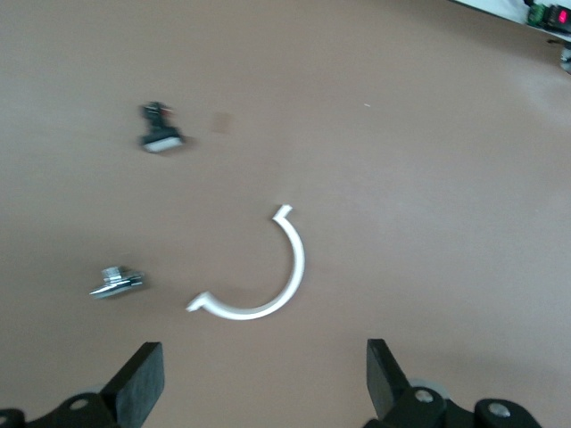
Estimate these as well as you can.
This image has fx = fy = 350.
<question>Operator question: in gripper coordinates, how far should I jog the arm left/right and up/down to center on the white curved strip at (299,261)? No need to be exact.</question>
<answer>right 0.03m; down 0.03m</answer>
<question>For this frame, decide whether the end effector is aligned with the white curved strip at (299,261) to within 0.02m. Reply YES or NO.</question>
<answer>NO</answer>
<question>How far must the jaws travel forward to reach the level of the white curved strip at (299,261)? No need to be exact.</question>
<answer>0.33m</answer>
